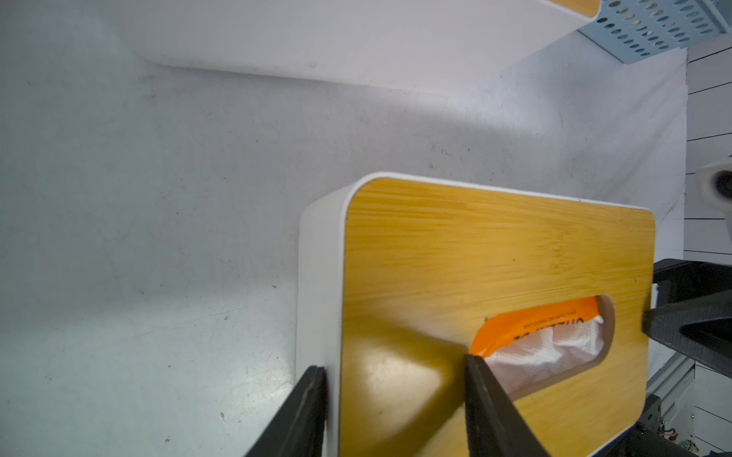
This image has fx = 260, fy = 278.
### The light blue basket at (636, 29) is the target. How far do I shift sideways and vertically to align (centimetres)?
right by 26.3, up by 14.1

### How far forward, along the gripper's axis, is the light blue basket from the tips of the jaws (centimetres)? Leave out the unit.
25.8

### Please report the left/right offset of the white tissue paper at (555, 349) from the gripper. In centimetres, please.
right by 8.8

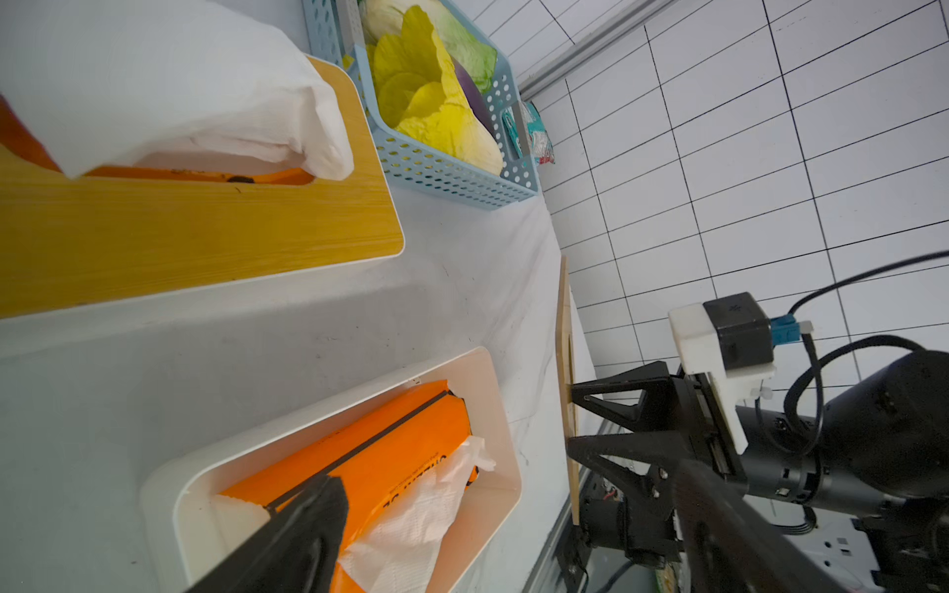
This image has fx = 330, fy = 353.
### The white tissue paper at (390, 559) is the target. How far do I shift sideways and vertically to align (centimetres)?
left by 5.6, down by 11.7

### How far forward, along the gripper's axis, is the white tissue paper at (390, 559) from the tips of the jaws (centimetres)? Leave out the unit.
4.2

